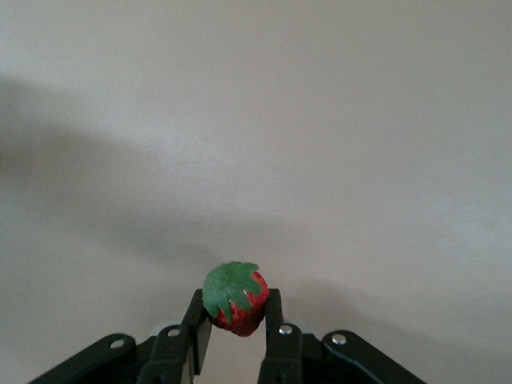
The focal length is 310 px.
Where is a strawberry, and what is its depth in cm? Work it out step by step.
Pixel: (235, 291)
Endpoints: (228, 330), (241, 262)
Span in pixels = sqrt((241 - 228)**2 + (330 - 262)**2) = 69 px
Actual span ~ 3.2 cm
Distance from the camera = focal length * actual span / span in pixels = 310 * 3.2 / 69 = 14.4 cm
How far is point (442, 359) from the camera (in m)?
0.188
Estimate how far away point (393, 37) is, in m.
0.222
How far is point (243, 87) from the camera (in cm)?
24.7
